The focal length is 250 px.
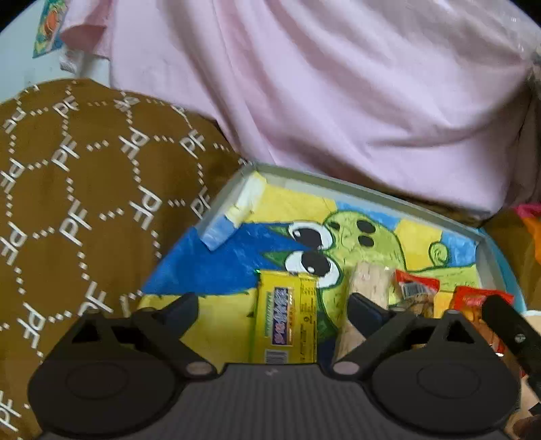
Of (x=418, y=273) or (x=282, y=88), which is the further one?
(x=282, y=88)

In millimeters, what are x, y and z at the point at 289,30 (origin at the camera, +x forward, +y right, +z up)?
(260, 22, 282)

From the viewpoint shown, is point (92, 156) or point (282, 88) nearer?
point (92, 156)

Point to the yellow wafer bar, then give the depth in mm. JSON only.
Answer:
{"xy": [287, 318], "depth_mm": 193}

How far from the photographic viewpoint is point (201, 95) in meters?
0.29

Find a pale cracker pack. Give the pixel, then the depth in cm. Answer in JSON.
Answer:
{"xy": [370, 284], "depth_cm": 20.2}

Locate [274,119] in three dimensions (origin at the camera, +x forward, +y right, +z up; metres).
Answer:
(0.301, 0.001, 0.149)

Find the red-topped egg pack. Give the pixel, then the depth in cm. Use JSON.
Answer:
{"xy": [414, 291], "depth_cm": 21.2}

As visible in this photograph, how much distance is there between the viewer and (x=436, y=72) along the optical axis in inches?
10.30

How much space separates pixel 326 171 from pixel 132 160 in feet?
0.80

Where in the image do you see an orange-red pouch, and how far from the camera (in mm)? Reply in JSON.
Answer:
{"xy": [473, 301], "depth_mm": 204}

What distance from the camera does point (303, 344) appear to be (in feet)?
0.59

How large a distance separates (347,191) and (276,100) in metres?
0.15

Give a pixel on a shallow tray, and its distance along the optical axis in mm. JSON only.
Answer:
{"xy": [372, 193], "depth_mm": 297}

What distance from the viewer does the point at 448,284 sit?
0.24m

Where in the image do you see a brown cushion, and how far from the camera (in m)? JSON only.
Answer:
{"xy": [78, 210], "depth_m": 0.173}

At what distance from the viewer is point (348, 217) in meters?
0.30

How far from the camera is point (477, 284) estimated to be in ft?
0.80

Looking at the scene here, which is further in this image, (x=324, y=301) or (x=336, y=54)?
(x=336, y=54)

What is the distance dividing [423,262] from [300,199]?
174 mm

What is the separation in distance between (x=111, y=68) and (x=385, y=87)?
0.41m

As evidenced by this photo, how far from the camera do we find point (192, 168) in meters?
0.25

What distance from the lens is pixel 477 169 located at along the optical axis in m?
0.31
